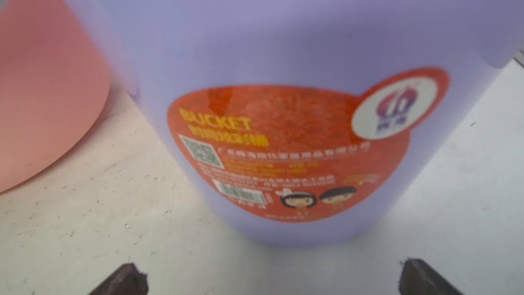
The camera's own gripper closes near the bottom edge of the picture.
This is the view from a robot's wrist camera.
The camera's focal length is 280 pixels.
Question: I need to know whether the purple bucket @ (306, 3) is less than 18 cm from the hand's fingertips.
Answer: yes

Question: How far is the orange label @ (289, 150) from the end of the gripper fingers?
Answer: Approximately 46 mm.

